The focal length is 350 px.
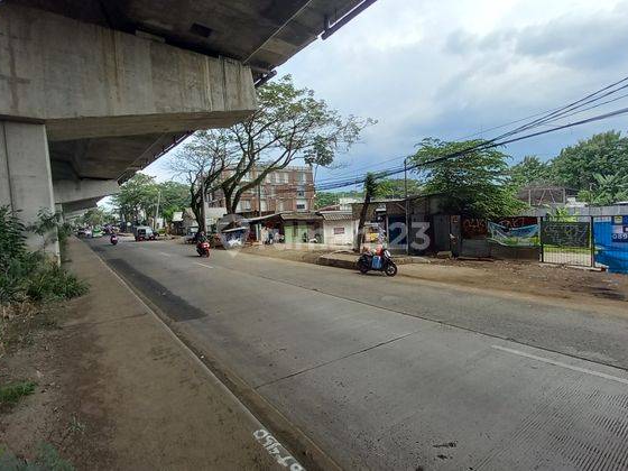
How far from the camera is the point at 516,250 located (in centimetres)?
1454

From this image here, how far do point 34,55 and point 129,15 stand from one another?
2.00 metres

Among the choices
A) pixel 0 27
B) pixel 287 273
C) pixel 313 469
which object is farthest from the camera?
pixel 287 273

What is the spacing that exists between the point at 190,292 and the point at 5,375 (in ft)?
19.5

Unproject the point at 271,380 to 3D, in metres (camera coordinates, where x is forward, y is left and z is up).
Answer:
(4.24, 0.50, -1.74)

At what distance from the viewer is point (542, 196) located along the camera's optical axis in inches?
1408

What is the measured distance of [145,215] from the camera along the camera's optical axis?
243ft

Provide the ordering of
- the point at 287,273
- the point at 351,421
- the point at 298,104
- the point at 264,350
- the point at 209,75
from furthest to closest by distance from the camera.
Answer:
the point at 298,104, the point at 287,273, the point at 209,75, the point at 264,350, the point at 351,421

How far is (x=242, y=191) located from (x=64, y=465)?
2806 centimetres

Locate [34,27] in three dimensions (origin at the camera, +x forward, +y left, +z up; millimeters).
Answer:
(7092, 5478, 4080)

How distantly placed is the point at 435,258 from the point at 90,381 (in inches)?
607

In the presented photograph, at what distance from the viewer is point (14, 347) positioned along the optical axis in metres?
5.01

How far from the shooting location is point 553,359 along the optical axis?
4496 mm

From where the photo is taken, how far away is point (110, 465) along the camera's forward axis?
2610mm

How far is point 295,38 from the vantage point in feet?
29.1

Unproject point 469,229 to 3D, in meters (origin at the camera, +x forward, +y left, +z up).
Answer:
(17.01, -7.58, 0.30)

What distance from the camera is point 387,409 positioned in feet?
11.4

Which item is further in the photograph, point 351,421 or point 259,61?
point 259,61

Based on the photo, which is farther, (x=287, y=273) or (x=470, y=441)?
(x=287, y=273)

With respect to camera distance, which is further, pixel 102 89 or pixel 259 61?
pixel 259 61

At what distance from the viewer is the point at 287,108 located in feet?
78.1

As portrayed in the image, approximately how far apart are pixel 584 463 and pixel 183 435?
3156 mm

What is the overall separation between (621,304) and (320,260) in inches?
443
